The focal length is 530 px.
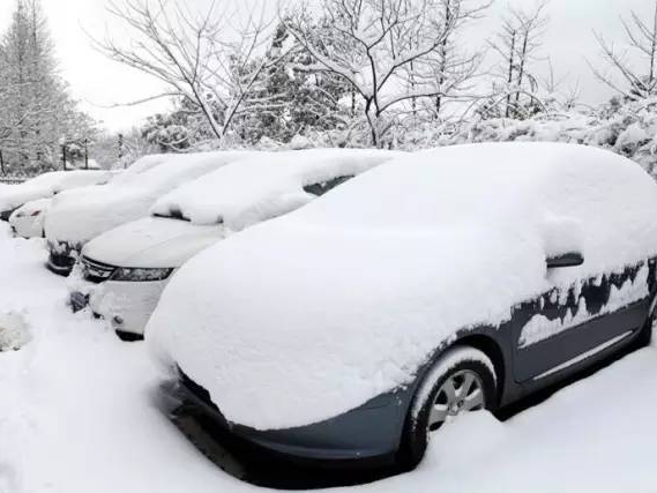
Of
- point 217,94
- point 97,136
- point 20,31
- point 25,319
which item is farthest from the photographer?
point 97,136

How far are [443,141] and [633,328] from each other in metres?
5.23

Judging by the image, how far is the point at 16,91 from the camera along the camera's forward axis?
34648 millimetres

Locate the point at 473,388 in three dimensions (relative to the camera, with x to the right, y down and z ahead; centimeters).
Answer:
(72, 70, 257)

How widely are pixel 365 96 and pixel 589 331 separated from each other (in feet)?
27.2

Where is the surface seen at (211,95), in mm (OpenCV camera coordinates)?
(-3508, -4559, 15963)

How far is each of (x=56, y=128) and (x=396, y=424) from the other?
140 feet

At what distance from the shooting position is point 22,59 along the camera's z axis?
122ft

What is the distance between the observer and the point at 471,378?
251 cm

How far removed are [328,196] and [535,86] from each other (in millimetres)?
8697

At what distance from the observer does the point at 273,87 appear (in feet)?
90.0

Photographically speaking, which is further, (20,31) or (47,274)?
(20,31)

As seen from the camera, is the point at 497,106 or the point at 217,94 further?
the point at 217,94

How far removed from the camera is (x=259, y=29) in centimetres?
1430

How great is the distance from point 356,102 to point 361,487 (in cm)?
1997

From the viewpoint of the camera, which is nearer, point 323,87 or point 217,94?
point 217,94

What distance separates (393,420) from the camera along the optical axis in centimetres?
221

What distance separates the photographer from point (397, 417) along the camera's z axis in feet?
7.29

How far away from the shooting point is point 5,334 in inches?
165

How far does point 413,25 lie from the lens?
11457mm

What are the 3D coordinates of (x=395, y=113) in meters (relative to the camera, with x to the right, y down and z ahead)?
(1.43, -2.82, 11.15)

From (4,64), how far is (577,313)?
134 feet

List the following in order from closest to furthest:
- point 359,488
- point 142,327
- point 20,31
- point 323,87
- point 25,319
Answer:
1. point 359,488
2. point 142,327
3. point 25,319
4. point 323,87
5. point 20,31
